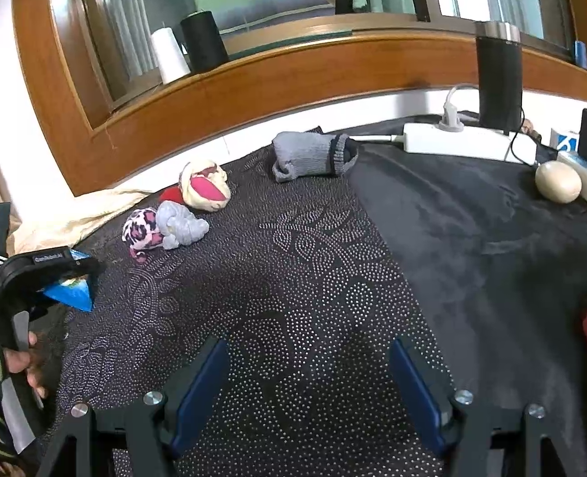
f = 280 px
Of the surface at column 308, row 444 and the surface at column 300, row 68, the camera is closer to the surface at column 308, row 444.
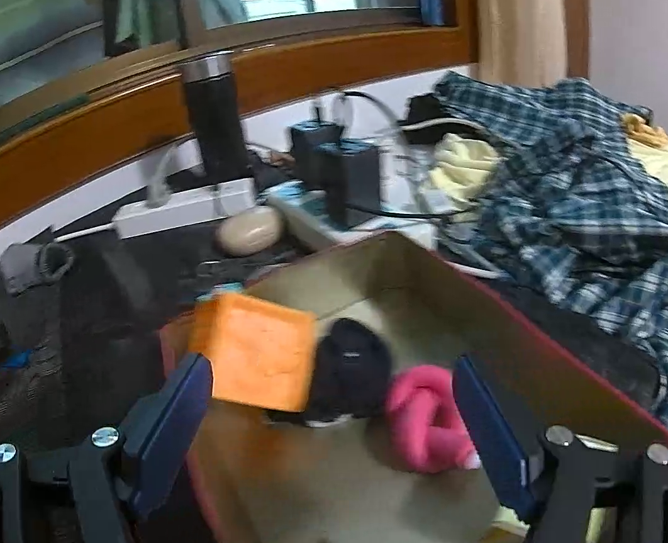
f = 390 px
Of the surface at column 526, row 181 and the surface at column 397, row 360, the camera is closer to the surface at column 397, row 360.
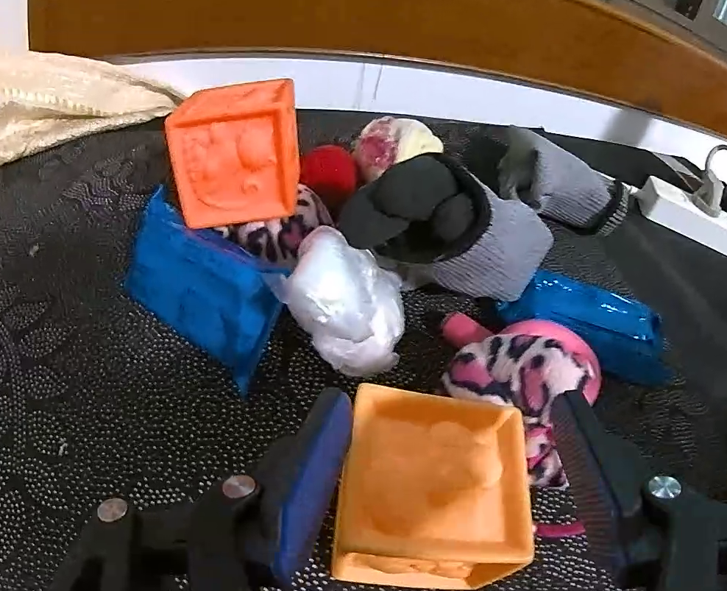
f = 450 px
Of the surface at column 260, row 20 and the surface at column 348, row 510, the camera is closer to the surface at column 348, row 510.
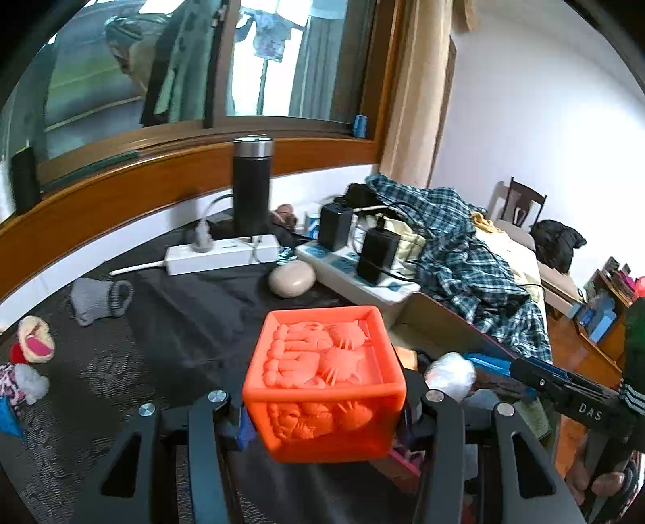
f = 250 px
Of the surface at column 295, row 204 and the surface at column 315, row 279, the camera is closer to the surface at column 315, row 279.
